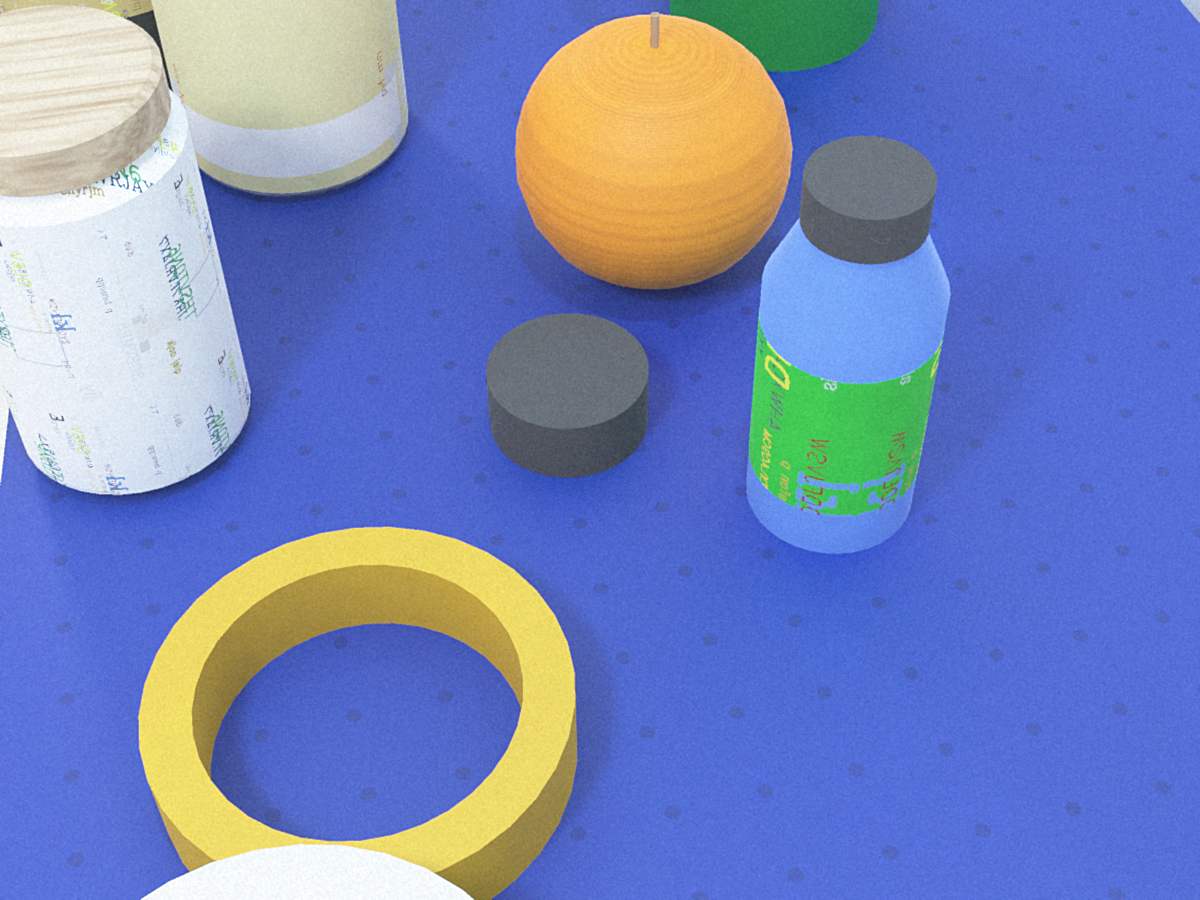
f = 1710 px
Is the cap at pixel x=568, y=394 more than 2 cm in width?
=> yes
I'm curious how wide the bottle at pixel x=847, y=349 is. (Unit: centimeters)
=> ~4.3 cm
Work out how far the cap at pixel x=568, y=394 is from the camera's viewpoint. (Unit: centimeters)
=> ~46.3 cm
